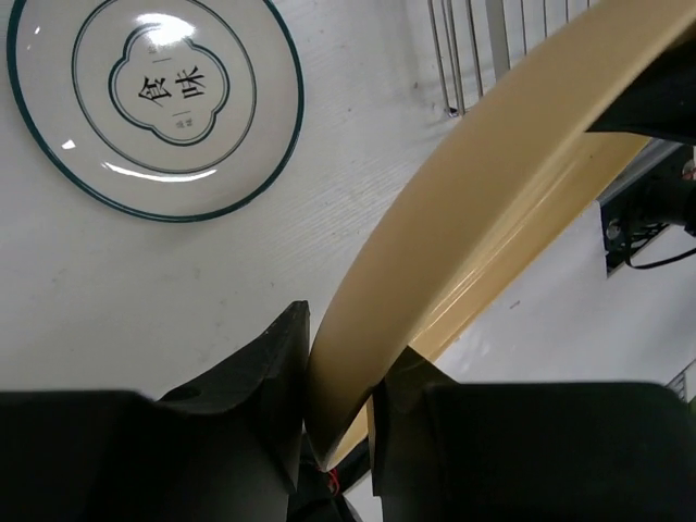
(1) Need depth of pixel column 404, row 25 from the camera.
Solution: 36.1 cm
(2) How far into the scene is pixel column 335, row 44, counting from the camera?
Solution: 33.8 cm
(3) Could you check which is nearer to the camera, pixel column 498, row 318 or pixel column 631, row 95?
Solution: pixel column 631, row 95
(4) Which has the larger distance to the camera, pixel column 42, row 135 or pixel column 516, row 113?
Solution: pixel column 42, row 135
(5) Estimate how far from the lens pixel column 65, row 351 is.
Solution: 31.2 cm
